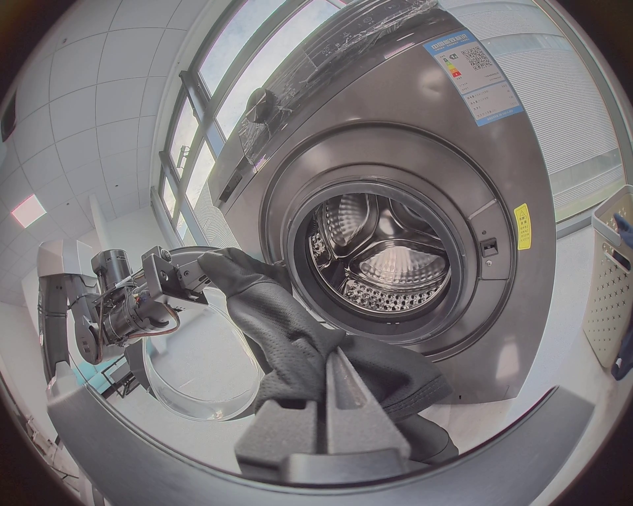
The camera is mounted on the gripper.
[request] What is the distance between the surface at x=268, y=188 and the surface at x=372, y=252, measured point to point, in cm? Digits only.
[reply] 40.3
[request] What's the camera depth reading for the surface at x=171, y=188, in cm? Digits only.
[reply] 220.9
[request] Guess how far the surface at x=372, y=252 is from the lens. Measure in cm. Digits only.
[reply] 56.4
